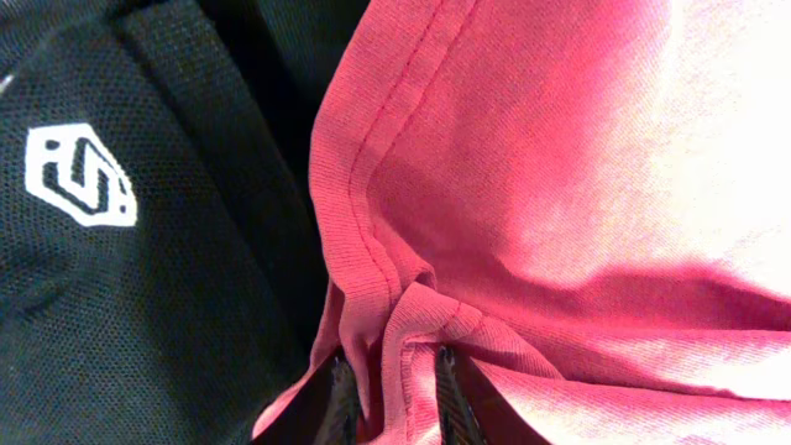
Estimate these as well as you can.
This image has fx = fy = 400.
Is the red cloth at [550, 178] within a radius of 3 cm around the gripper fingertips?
no
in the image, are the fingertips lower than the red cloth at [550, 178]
yes
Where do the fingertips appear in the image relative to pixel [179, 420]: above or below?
above
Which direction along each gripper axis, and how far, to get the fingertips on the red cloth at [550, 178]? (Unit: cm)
right: 3.9 cm / up: 3.8 cm / forward: 2.4 cm
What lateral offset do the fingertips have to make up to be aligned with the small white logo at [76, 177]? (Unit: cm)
left: 5.9 cm
